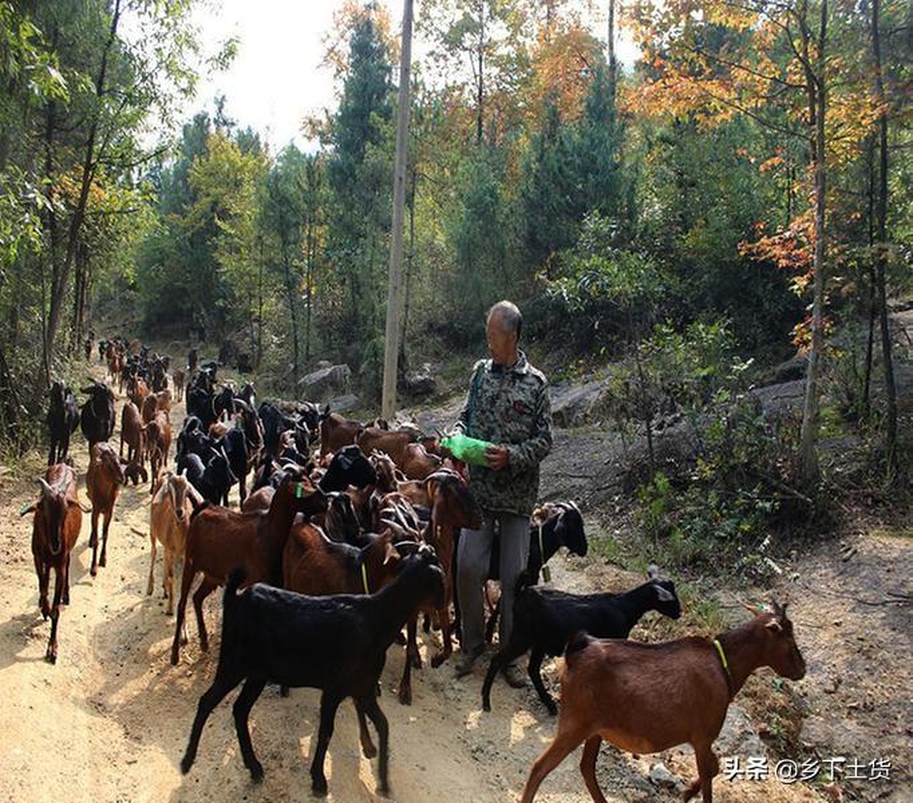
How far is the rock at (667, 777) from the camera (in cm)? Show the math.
Edge pixels: (651, 764), (681, 790)
True size ≈ 25.2 cm
Size in the image = sqrt((681 - 651)^2 + (790 - 764)^2) = 40 px
Focal length ≈ 730 px
Distance from the camera = focal length * true size / size in the image = 730 * 25.2 / 40 = 459.9 cm
